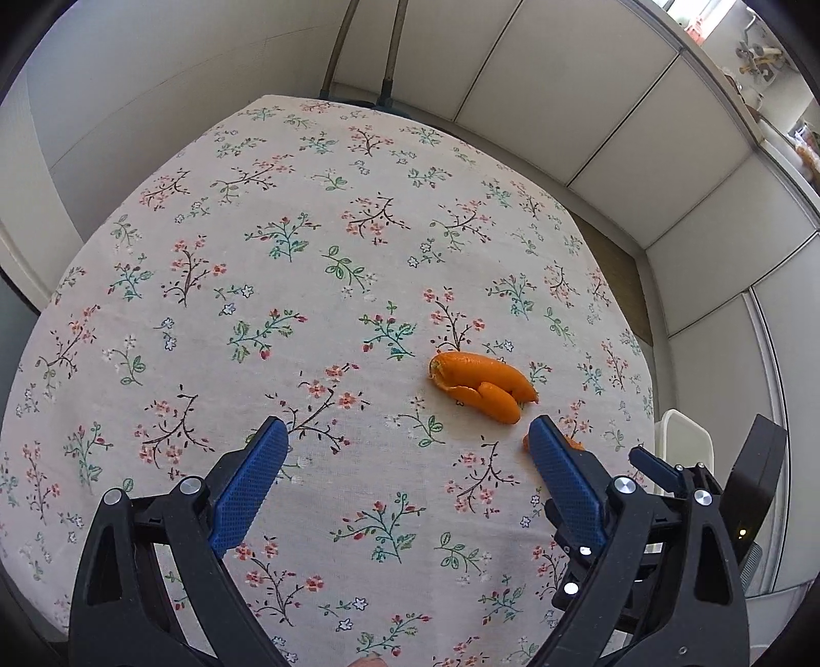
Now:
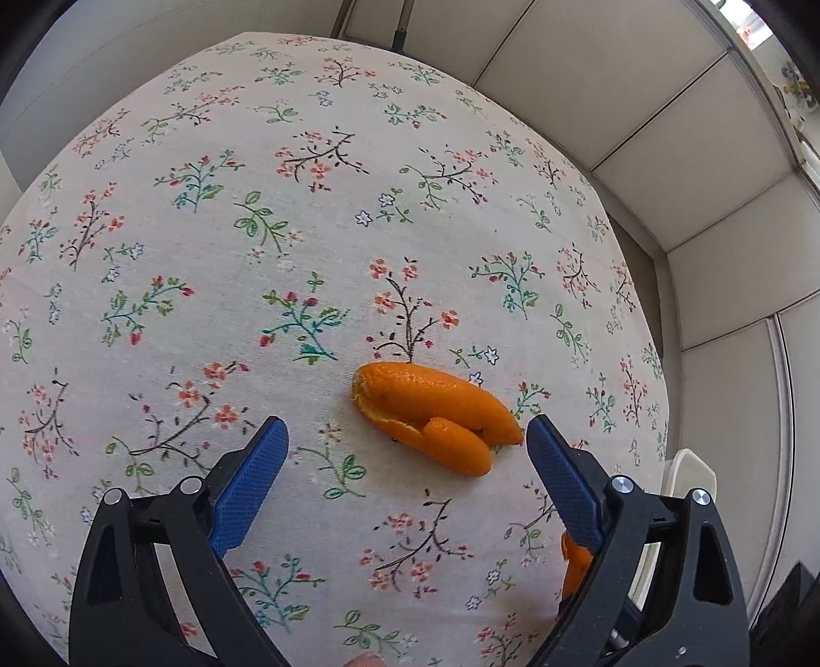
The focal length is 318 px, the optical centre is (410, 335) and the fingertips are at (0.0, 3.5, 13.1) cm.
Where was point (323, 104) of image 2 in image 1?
[363, 173]
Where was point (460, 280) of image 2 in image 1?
[481, 298]
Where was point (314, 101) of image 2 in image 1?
[356, 170]
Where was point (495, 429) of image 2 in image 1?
[519, 390]
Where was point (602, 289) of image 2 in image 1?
[580, 292]
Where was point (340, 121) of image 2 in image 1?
[379, 187]
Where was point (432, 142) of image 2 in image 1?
[446, 199]
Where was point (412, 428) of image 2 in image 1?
[472, 389]
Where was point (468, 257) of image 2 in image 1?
[484, 282]
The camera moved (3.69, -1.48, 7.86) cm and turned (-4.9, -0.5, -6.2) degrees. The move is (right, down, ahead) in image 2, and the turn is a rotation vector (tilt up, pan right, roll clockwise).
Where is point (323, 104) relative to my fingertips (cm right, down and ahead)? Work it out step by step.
Same point in image 1: (363, 173)
Lens distortion: too large to triangulate
Estimated depth ≈ 17.2 cm
Right of the camera ≈ -6.0 cm
Down from the camera ≈ -16.1 cm
From the fingertips = (right, down, depth) − fingertips = (-6.0, -16.1, 17.2) − (0.0, 3.5, 13.1) = (-6.0, -19.6, 4.1) cm
Between the fingers? no
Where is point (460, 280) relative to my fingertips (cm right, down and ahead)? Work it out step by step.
Same point in image 1: (481, 298)
Lens distortion: small
Without the rotation = (481, 298) rotated by (4.9, 0.5, 6.2) degrees = (490, 278)
Shift in x = 490 − 460 = 30 px
Pixels from centre = 490 − 410 = 80 px
Depth = (focal length × move right − pixels from centre × move ahead) / shift = (318 × 3.69 − 80 × 7.86) / 30 = (1173.42 − 628.8) / 30 = 544.62 / 30 = 18.2 cm
Right of the camera = (x − centre x) × depth / focal length = (460 − 410) × 18.2 / 318 = 2.9 cm
Down from the camera = (y − centre y) × depth / focal length = (280 − 335) × 18.2 / 318 = -3.1 cm
From the fingertips = (right, down, depth) − fingertips = (2.9, -3.1, 18.2) − (0.0, 3.5, 13.1) = (2.9, -6.6, 5.1) cm
Between the fingers? no
